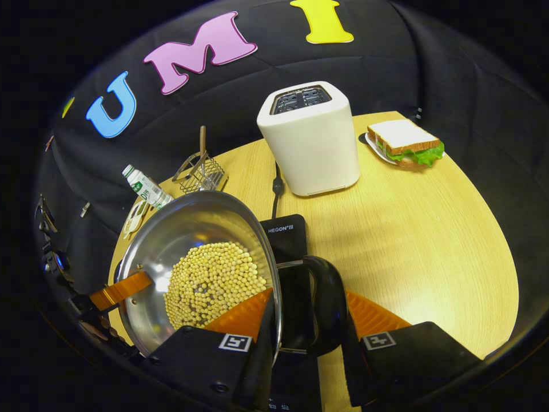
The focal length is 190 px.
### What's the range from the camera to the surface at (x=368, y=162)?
about 301 mm

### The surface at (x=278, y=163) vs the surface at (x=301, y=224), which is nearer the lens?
the surface at (x=301, y=224)

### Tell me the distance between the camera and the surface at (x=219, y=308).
about 183 mm

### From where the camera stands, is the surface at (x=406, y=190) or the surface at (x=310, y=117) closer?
the surface at (x=310, y=117)

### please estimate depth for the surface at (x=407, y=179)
about 242 mm

